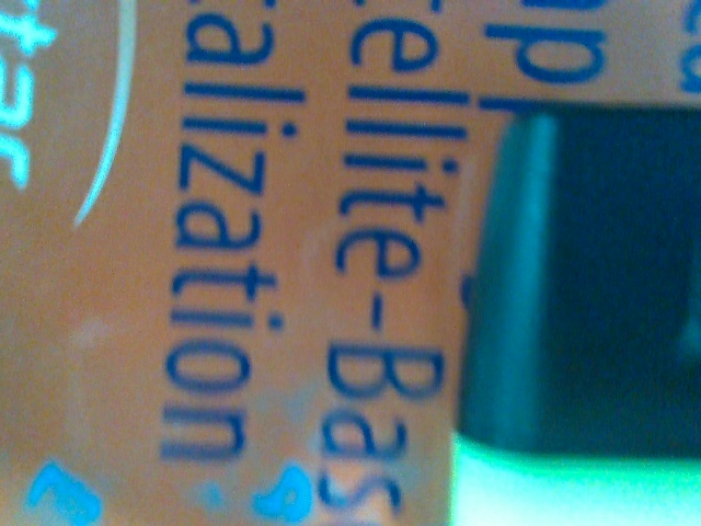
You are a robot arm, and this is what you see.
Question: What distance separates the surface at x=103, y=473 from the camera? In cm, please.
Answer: I'd say 7.4 cm.

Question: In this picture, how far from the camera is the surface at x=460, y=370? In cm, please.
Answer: 7.2 cm from the camera.

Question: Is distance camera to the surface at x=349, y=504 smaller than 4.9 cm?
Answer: no

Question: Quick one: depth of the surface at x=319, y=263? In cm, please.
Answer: 7.2 cm.

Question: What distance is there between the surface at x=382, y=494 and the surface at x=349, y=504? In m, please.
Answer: Close to 0.004 m.

